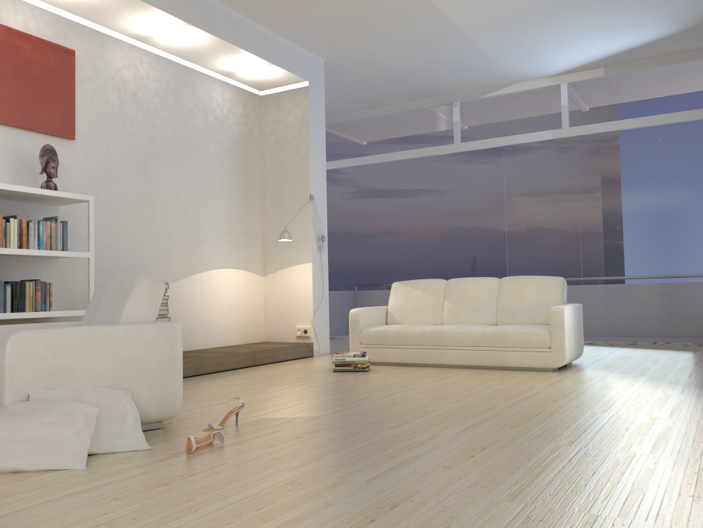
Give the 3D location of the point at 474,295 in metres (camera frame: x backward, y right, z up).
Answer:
(-6.71, 1.25, -0.32)

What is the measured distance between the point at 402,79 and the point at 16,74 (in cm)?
500

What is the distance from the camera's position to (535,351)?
5.78 m

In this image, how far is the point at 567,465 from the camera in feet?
8.76

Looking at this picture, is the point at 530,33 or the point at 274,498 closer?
the point at 274,498

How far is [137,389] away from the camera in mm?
3414

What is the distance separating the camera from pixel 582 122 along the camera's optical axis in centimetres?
1578

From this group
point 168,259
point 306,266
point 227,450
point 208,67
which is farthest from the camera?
point 306,266

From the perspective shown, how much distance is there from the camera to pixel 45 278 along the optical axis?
5499 mm

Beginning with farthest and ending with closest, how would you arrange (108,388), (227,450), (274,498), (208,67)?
1. (208,67)
2. (108,388)
3. (227,450)
4. (274,498)

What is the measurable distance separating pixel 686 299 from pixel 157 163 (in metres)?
6.36

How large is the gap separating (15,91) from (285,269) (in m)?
3.52

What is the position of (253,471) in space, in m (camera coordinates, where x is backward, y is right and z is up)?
(-2.69, -0.40, -0.84)

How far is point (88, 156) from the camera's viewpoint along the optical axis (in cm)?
592

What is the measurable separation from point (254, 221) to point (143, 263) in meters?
1.80

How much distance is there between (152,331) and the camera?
3.48 meters

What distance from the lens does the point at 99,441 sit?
10.0ft

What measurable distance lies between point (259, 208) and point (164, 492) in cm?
581

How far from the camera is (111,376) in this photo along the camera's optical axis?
3.33 metres

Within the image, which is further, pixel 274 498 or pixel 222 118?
pixel 222 118

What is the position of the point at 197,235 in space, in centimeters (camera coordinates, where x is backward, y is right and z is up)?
(-707, -165, 30)

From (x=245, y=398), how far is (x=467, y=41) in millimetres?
5011

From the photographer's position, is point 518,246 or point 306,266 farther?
point 518,246
